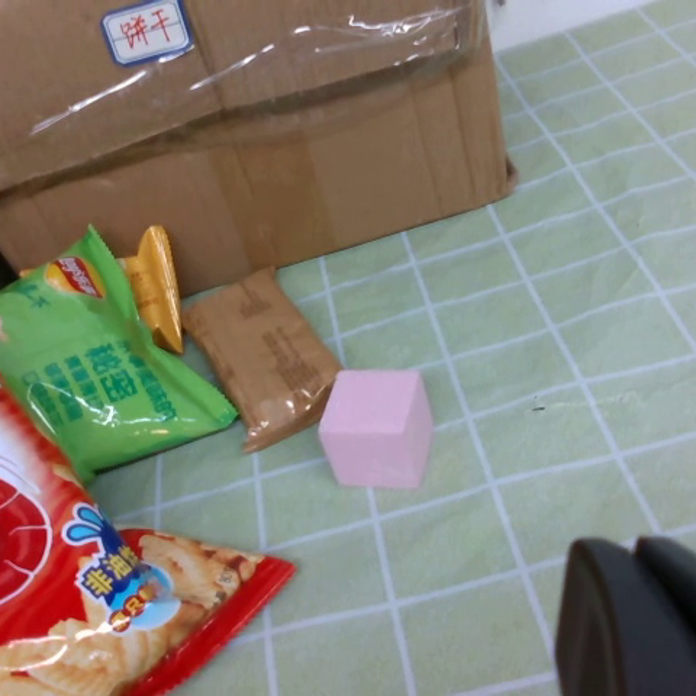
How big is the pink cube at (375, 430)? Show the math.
True size ≈ 5.0 cm
Edge pixels: (375, 370), (375, 486)
Size in pixels = 486 - 370 = 116 px
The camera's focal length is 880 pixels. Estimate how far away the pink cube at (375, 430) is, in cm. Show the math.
Distance from the camera = focal length * true size / size in pixels = 880 * 5.0 / 116 = 37.9 cm
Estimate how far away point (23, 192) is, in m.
0.470
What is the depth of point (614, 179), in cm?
48.9
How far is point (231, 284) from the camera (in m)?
0.498
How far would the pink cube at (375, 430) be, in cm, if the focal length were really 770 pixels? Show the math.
Distance from the camera = focal length * true size / size in pixels = 770 * 5.0 / 116 = 33.2 cm
